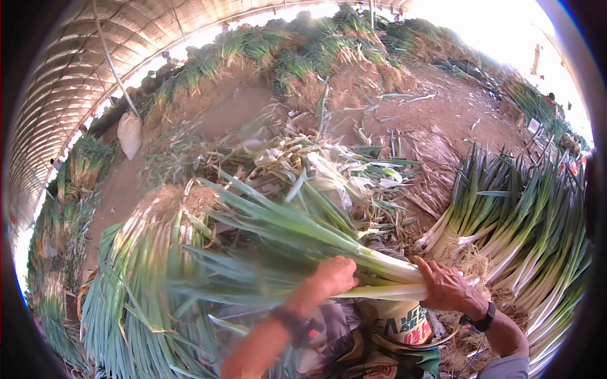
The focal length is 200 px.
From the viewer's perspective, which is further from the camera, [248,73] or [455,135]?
[248,73]

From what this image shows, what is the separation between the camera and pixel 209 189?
0.719 m

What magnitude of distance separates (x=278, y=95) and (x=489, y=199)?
1.814 metres

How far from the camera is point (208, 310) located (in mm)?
502

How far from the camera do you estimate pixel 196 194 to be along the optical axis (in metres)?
0.678

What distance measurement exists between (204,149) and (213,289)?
3.833 ft

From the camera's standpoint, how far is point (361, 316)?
1.454 feet

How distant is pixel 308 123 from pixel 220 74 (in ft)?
4.009

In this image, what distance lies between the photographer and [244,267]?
463 mm

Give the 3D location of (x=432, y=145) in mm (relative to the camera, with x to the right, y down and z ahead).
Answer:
(885, -359, 1093)

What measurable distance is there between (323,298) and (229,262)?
0.290 m

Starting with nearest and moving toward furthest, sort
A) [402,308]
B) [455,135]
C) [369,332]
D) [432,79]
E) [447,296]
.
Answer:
1. [447,296]
2. [402,308]
3. [369,332]
4. [455,135]
5. [432,79]

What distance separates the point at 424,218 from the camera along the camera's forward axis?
2.850 feet

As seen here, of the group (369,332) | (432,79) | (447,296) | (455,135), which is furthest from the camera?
(432,79)

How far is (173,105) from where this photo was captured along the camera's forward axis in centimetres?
169.8

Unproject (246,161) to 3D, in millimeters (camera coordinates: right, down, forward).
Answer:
(-359, -221, 1167)

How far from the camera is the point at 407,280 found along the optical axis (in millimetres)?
352

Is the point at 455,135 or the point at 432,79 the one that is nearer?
the point at 455,135

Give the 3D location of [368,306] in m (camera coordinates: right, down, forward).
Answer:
(0.182, 0.306, 0.464)

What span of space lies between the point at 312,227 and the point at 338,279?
0.135 metres

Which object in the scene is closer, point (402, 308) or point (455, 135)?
point (402, 308)

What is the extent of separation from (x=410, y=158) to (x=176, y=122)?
7.701 ft

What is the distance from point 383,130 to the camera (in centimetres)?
123.8
